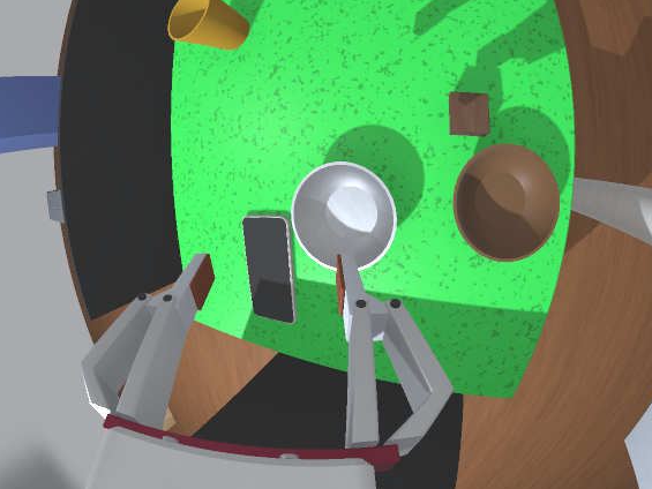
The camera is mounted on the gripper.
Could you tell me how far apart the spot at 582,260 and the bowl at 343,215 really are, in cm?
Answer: Approx. 105.8 centimeters
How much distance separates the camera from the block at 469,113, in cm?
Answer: Approx. 20.1 centimeters
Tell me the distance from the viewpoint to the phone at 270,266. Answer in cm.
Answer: Approx. 35.7 centimeters
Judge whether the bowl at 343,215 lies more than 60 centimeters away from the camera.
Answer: Nope
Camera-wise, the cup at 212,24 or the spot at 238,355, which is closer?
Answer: The cup at 212,24
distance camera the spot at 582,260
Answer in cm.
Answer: Approx. 75.0 centimeters
